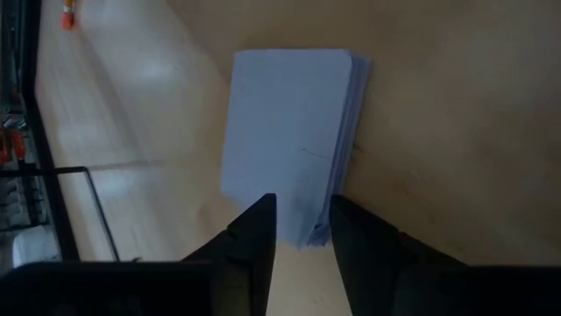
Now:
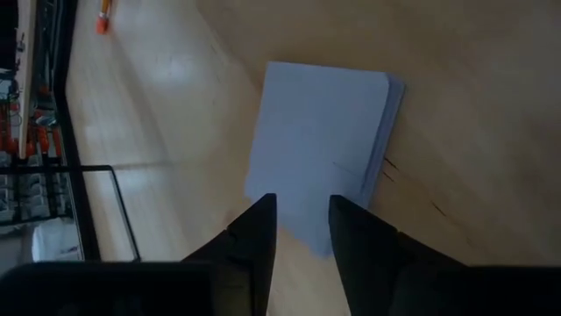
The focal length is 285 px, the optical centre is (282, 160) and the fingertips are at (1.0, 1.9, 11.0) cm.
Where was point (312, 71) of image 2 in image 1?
[278, 58]
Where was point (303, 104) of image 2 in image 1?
[270, 92]
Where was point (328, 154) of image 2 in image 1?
[297, 142]
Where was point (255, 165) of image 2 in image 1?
[226, 159]
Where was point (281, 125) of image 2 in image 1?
[250, 116]
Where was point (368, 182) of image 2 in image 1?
[338, 163]
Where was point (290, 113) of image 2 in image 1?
[258, 103]
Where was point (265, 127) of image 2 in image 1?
[234, 120]
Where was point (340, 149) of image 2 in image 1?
[307, 136]
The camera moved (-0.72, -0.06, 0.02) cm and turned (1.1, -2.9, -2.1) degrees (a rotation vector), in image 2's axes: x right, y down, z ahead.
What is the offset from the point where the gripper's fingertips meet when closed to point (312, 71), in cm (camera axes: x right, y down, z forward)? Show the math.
Same point in image 1: (278, 58)
Lens distortion: small
With the camera's turn undone = (278, 58) rotated by (-1.1, 2.9, 2.1) degrees = (296, 64)
Shift in x = 296 - 312 = -16 px
Pixels from centre = 296 - 282 = 14 px
Depth = (focal length * move right - pixels from centre * move ahead) / shift = (285 * (-0.72) - 14 * 0.02) / (-16) = (-205.2 - 0.28) / (-16) = -205.48 / (-16) = 12.8 cm
Right of the camera = (x - centre x) * depth / focal length = (312 - 282) * 12.8 / 285 = 1.3 cm
Down from the camera = (y - centre y) * depth / focal length = (71 - 160) * 12.8 / 285 = -4.0 cm
Offset = (right, down, depth) - fingertips = (1.3, -4.0, 12.8) - (1.0, 1.9, 11.0) = (0.3, -5.9, 1.8) cm
Is that point where the fingertips would close? no
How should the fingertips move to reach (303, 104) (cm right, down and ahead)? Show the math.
Same point in image 1: (270, 92)
Lens distortion: small
With the camera's turn undone = (270, 92) rotated by (-1.1, 2.9, 2.1) degrees = (287, 98)
Shift in x = 287 - 303 = -16 px
Pixels from centre = 287 - 282 = 5 px
Depth = (focal length * move right - pixels from centre * move ahead) / shift = (285 * (-0.72) - 5 * 0.02) / (-16) = (-205.2 - 0.1) / (-16) = -205.3 / (-16) = 12.8 cm
Right of the camera = (x - centre x) * depth / focal length = (303 - 282) * 12.8 / 285 = 0.9 cm
Down from the camera = (y - centre y) * depth / focal length = (104 - 160) * 12.8 / 285 = -2.5 cm
Offset = (right, down, depth) - fingertips = (0.9, -2.5, 12.8) - (1.0, 1.9, 11.0) = (-0.1, -4.4, 1.8) cm
Is that point where the fingertips would close? no
